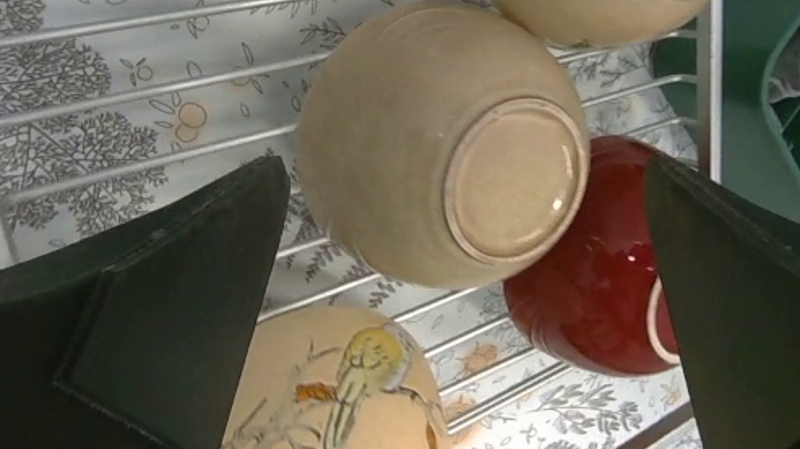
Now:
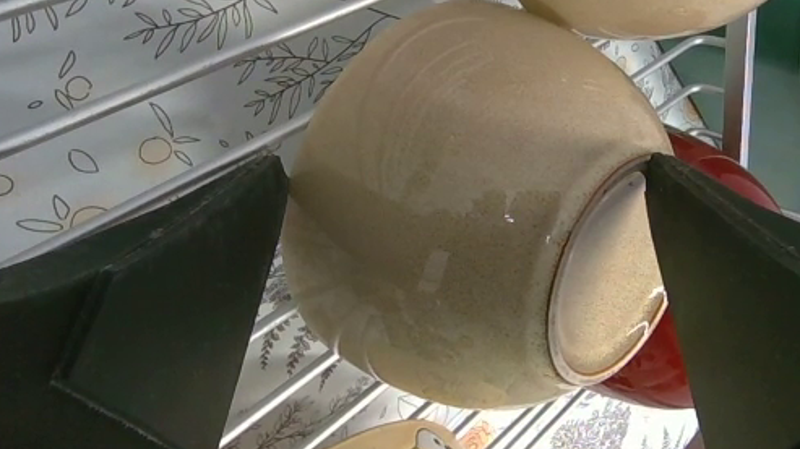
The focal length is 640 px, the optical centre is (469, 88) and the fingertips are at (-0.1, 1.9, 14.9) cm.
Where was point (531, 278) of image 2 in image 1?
[435, 161]
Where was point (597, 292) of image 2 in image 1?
[498, 196]
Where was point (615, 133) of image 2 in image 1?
[515, 78]
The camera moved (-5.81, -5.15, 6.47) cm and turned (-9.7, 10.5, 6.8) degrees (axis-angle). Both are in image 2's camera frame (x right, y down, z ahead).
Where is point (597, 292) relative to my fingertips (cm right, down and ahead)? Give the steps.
Match in image 1: (498, 196)
Lens distortion: small
With the camera's turn undone = (498, 196) rotated by (9.7, -10.5, -6.8) degrees = (387, 90)
Disparity in x = 387 − 597 = -210 px
Pixels from centre = 387 − 469 = -82 px
Depth = (focal length × move right − pixels from centre × move ahead) / disparity = (640 × (-5.81) − (-82) × 6.47) / (-210) = (-3718.4 − (-530.54)) / (-210) = -3187.86 / (-210) = 15.2 cm
Right of the camera = (x − centre x) × depth / focal length = (597 − 469) × 15.2 / 640 = 3.0 cm
Down from the camera = (y − centre y) × depth / focal length = (292 − 88) × 15.2 / 640 = 4.8 cm
From the fingertips = (right, down, depth) − fingertips = (3.0, 4.8, 15.2) − (-0.1, 1.9, 14.9) = (3.1, 2.9, 0.3) cm
Between the fingers? no
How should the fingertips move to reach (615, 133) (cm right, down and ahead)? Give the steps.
Match in image 1: (515, 78)
Lens distortion: small
With the camera's turn undone = (515, 78) rotated by (9.7, -10.5, -6.8) degrees = (389, -30)
Disparity in x = 389 − 615 = -226 px
Pixels from centre = 389 − 469 = -80 px
Depth = (focal length × move right − pixels from centre × move ahead) / disparity = (640 × (-5.81) − (-80) × 6.47) / (-226) = (-3718.4 − (-517.6)) / (-226) = -3200.8 / (-226) = 14.2 cm
Right of the camera = (x − centre x) × depth / focal length = (615 − 469) × 14.2 / 640 = 3.2 cm
Down from the camera = (y − centre y) × depth / focal length = (133 − 88) × 14.2 / 640 = 1.0 cm
From the fingertips = (right, down, depth) − fingertips = (3.2, 1.0, 14.2) − (-0.1, 1.9, 14.9) = (3.3, -0.9, -0.7) cm
Between the fingers? maybe
